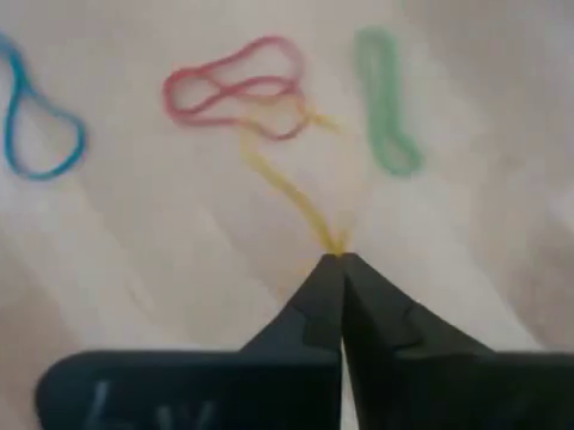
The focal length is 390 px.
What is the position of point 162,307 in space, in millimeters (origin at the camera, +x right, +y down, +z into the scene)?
(-63, 47, 198)

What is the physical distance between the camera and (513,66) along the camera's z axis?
198 millimetres

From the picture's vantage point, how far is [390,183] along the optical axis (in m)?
0.20

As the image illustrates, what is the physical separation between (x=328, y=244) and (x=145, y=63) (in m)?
0.13

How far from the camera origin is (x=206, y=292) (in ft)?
0.65

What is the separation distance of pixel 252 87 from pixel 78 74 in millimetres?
92

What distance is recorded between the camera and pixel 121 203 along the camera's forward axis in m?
0.20

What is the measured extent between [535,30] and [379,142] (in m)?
0.10

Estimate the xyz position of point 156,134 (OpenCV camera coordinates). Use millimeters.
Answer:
(-67, -42, 202)

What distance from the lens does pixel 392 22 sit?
0.20 meters

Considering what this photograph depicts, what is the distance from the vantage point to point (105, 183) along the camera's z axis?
0.662 feet

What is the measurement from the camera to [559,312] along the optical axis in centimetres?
19.2

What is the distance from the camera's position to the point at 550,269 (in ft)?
0.63

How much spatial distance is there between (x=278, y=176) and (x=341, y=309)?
0.414 ft

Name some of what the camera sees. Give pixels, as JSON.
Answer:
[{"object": "stretched yellow band", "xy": [294, 189]}]
